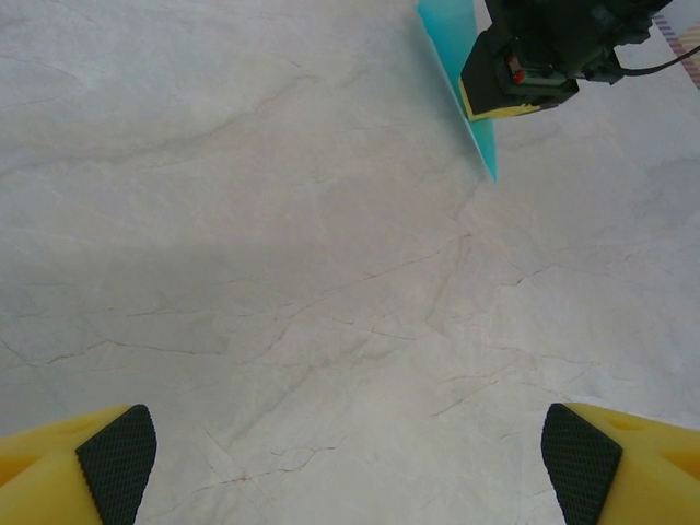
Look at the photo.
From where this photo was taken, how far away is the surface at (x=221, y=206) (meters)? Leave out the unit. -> 0.282
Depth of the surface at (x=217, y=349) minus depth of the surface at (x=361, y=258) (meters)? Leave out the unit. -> -0.056
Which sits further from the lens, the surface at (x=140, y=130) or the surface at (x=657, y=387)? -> surface at (x=657, y=387)
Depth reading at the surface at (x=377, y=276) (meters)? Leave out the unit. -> 0.300
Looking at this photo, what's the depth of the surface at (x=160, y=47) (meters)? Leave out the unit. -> 0.318
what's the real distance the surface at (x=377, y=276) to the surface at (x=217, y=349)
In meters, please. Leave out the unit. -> 0.118
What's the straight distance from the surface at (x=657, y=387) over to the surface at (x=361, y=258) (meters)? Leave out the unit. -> 0.268
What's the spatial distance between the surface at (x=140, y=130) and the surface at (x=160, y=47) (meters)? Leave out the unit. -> 0.080
